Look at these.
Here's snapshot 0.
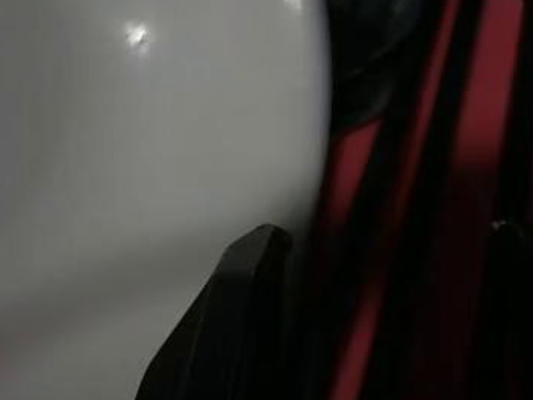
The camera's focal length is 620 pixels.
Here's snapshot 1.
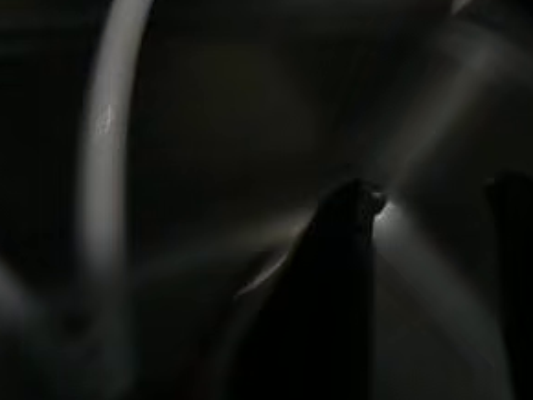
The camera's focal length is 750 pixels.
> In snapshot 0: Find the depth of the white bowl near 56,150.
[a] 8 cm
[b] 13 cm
b
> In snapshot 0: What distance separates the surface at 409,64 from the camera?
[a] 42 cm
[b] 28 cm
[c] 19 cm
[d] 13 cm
d
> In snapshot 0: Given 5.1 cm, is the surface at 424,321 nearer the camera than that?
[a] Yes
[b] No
b
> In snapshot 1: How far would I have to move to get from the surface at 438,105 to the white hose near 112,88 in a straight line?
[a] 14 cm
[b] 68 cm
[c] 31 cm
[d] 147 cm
c
